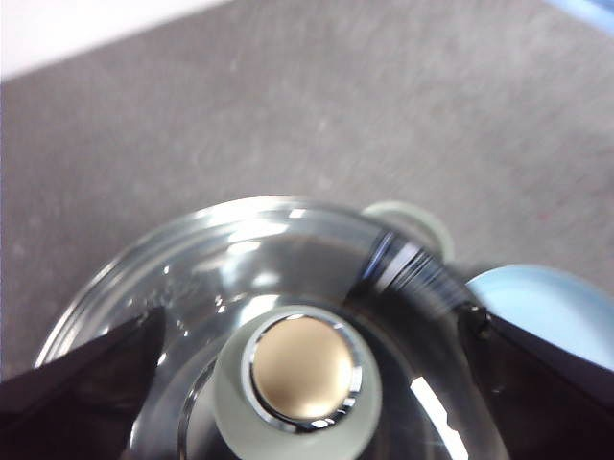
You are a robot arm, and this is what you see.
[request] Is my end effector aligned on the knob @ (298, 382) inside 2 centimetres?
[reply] no
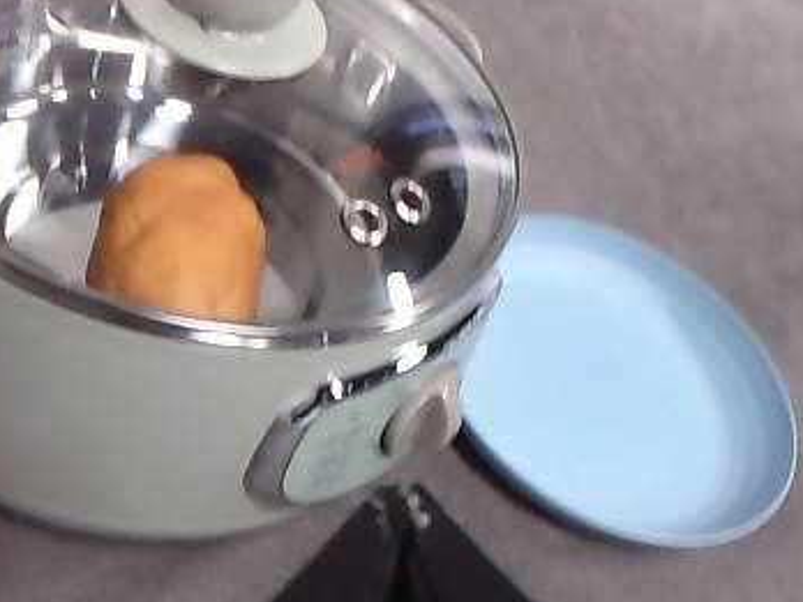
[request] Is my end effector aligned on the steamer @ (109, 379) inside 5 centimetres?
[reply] no
